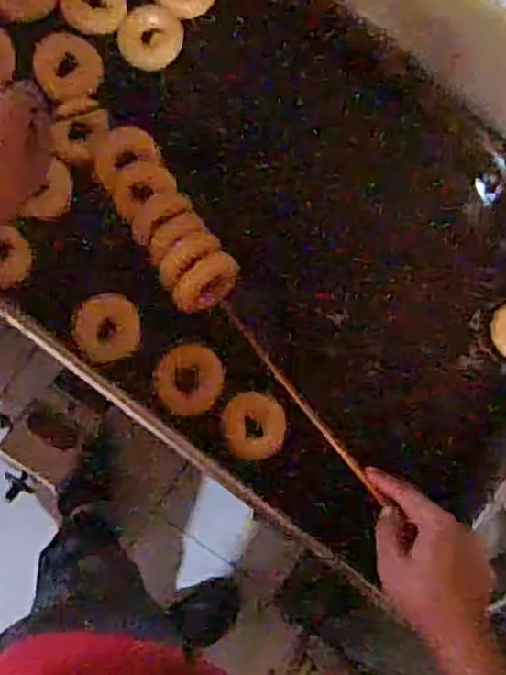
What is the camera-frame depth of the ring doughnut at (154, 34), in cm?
82.9
